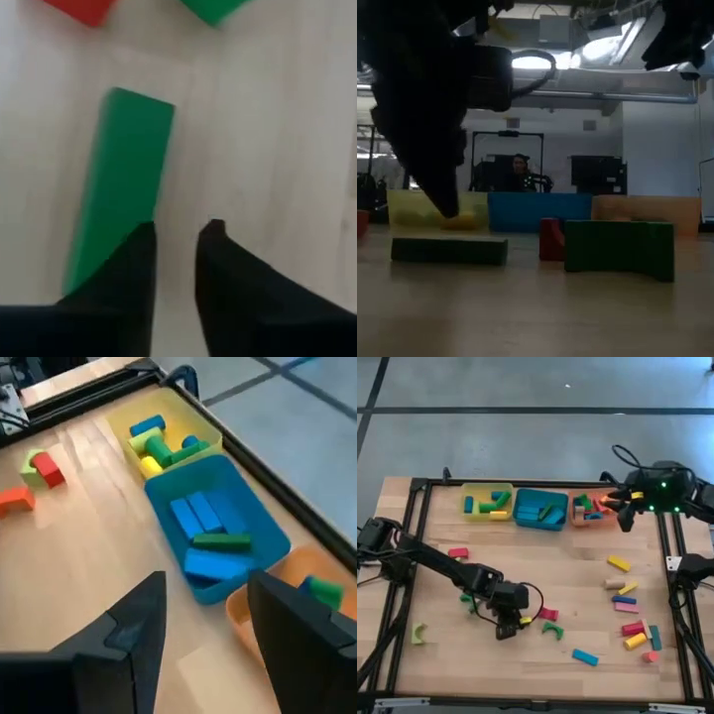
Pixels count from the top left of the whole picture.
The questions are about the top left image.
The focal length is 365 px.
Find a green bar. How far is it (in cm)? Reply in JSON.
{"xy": [121, 174], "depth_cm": 11.7}
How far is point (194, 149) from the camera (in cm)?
14.9
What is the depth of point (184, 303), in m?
0.149
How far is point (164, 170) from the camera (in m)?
0.144
